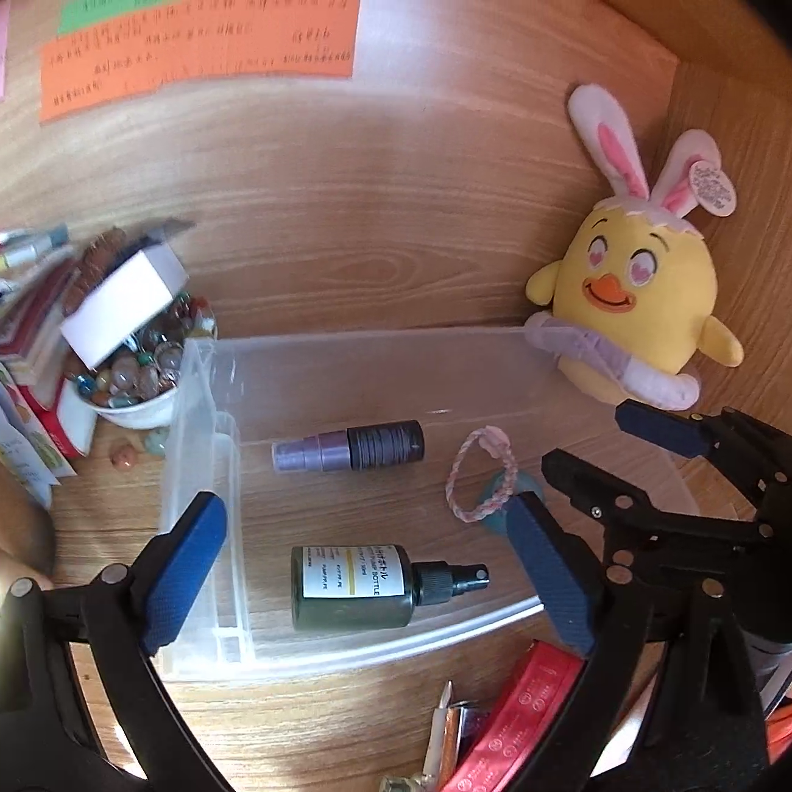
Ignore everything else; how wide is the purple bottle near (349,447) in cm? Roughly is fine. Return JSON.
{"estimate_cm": 2}
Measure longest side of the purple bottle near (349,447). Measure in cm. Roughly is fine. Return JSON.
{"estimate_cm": 9}
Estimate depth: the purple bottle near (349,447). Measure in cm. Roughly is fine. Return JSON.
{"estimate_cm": 21}
